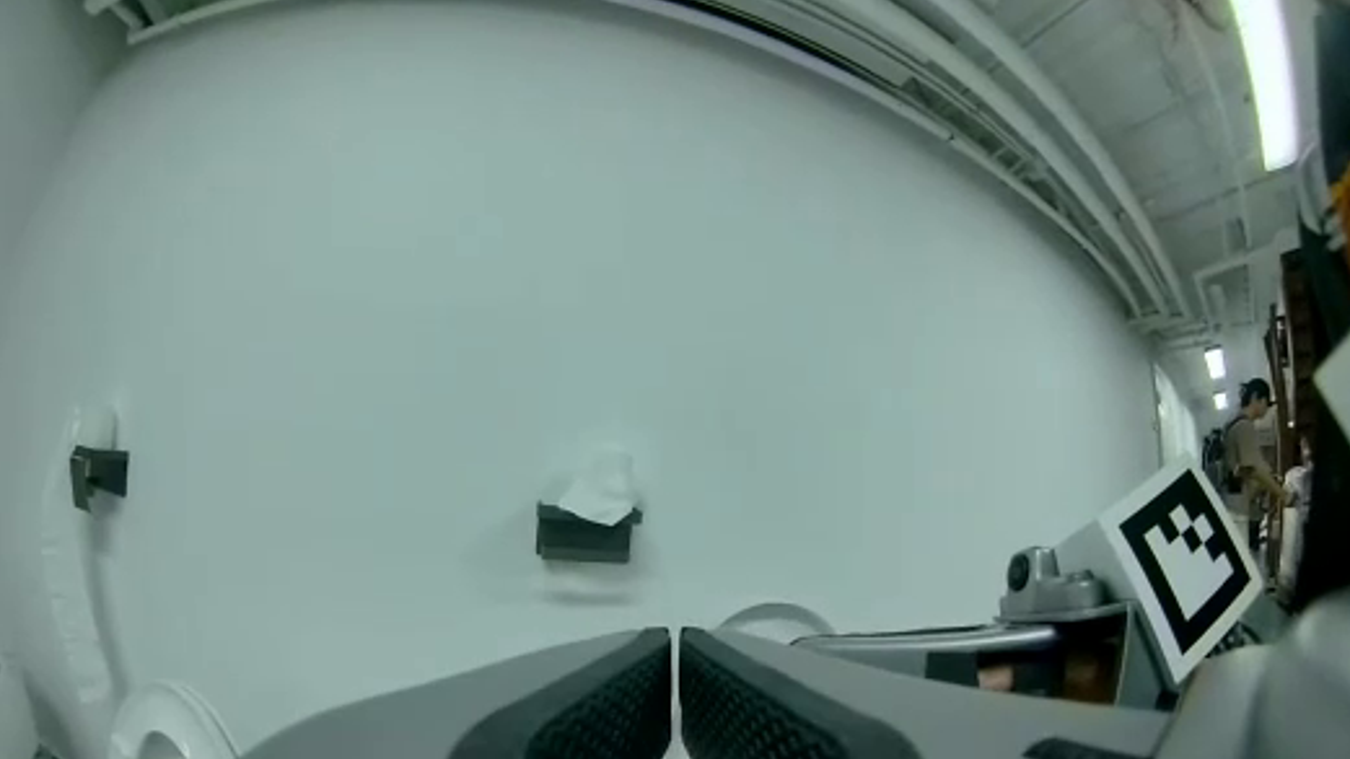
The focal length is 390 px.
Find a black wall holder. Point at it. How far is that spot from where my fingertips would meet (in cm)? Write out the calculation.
Where the fingertips would meet: pixel (694, 612), depth ≈ 11.0 cm
Black wall holder: pixel (568, 537), depth ≈ 67.3 cm
Ahead = object depth − fingertip depth = 67.3 − 11.0 = 56.3 cm
Right of the fingertips ≈ -18.4 cm
Down from the fingertips ≈ 13.4 cm
Distance = √(ahead² + right² + down²) = √(56.3² + (-18.4)² + 13.4²) = 60.7 cm
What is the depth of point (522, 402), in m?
0.68
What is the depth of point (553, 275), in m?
0.72
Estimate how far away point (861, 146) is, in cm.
103.8
